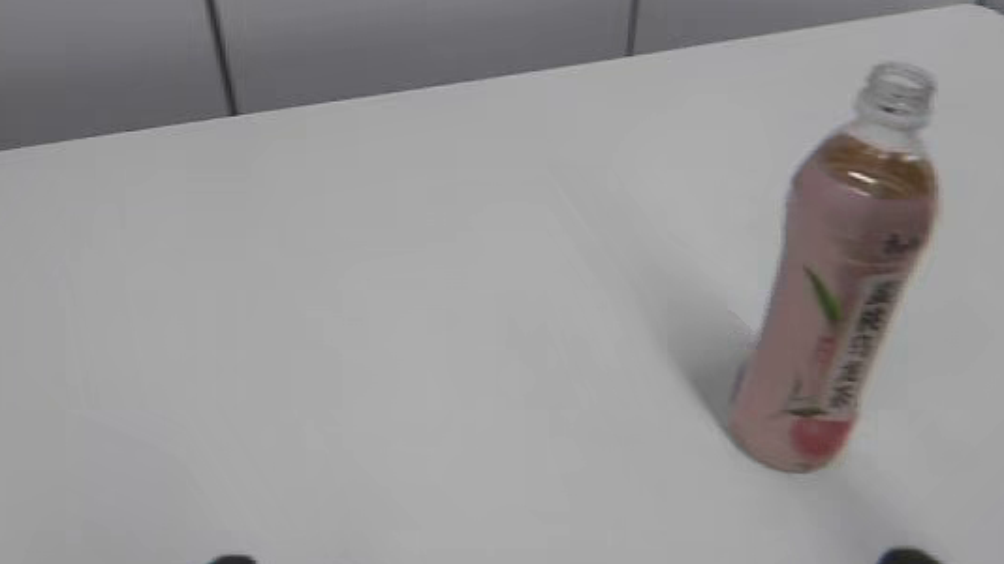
I'd like to know the width of the bottle.
Around 0.052 m.
Depth of the bottle from the viewer?
Around 0.381 m.
